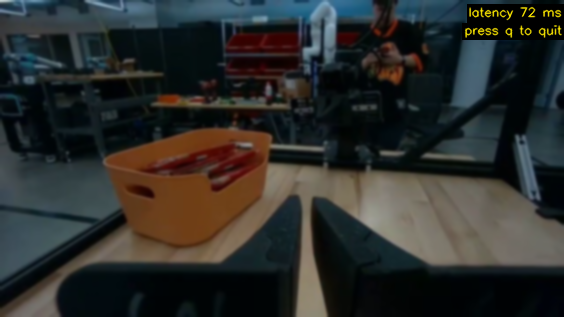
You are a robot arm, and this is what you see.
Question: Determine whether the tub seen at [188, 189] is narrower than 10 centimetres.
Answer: No.

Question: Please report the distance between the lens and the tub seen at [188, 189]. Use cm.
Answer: 38.5 centimetres.

